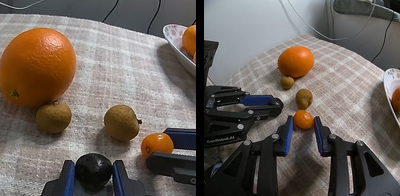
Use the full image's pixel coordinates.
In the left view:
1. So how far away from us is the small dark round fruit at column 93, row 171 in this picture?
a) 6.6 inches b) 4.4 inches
b)
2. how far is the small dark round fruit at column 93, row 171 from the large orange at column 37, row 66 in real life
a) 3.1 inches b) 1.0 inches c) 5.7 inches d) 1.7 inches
a)
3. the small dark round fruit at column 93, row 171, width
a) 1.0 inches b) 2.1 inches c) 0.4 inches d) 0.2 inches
a)
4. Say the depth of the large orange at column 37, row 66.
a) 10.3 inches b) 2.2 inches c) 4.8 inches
c)
